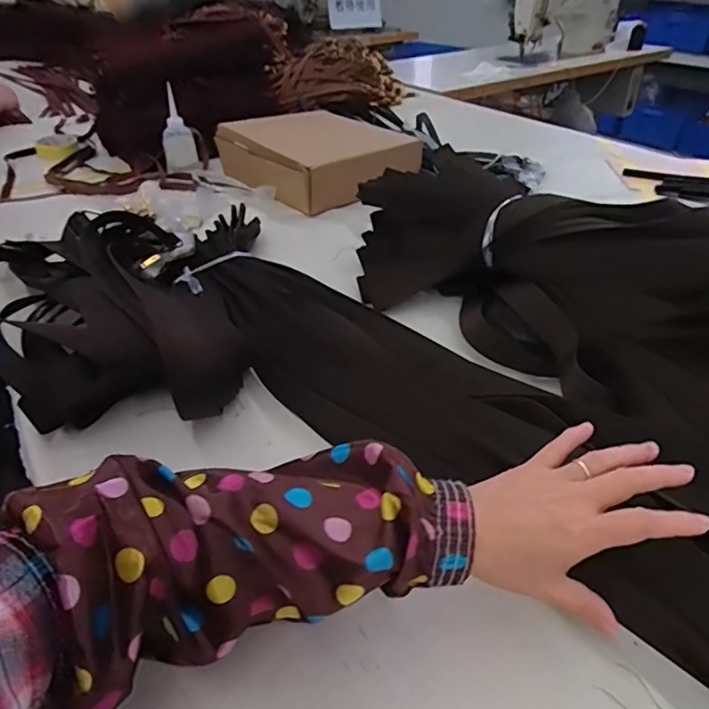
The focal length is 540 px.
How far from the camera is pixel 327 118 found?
1.141 m

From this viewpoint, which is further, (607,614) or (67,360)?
(67,360)

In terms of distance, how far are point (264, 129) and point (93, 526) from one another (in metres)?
0.966

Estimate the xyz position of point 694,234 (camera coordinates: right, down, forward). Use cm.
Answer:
(32.8, -11.6, 52.3)

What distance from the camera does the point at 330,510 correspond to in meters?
0.332

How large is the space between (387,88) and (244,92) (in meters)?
0.444

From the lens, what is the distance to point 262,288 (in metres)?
0.665

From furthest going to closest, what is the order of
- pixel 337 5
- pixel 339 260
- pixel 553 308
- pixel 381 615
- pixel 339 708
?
pixel 337 5 → pixel 339 260 → pixel 553 308 → pixel 381 615 → pixel 339 708

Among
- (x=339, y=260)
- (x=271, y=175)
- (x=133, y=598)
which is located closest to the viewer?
(x=133, y=598)

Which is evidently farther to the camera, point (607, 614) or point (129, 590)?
point (607, 614)

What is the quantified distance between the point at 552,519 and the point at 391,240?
494mm

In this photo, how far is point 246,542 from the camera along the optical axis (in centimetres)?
31.2

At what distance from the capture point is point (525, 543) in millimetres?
331

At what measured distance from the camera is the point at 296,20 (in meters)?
2.266

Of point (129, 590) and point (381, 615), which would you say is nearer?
point (129, 590)

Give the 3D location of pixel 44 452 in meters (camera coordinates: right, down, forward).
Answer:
(-0.300, 0.094, 0.524)

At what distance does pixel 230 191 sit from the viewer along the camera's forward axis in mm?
1061

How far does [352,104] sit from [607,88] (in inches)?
44.07

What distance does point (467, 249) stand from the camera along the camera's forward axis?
0.682 meters

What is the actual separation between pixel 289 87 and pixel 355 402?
113.7 cm

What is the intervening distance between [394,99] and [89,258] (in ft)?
3.529

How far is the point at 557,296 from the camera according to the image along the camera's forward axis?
0.572m

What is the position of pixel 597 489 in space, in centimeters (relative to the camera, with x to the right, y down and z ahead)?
(15.5, 8.6, 34.6)
